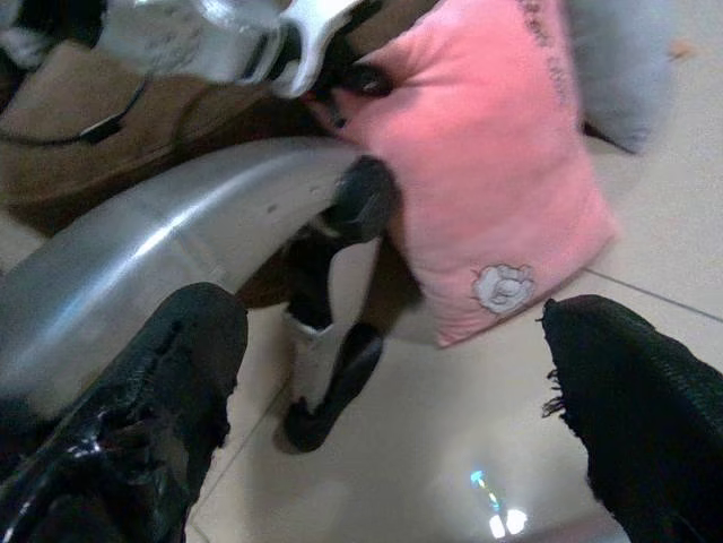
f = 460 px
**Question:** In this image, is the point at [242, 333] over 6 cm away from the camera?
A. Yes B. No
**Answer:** A

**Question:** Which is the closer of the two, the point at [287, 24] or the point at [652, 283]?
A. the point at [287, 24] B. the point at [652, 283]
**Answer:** A

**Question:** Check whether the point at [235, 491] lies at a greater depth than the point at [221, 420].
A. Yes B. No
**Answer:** A

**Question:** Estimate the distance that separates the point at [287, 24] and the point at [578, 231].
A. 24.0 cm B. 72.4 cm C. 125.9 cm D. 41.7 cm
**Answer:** D

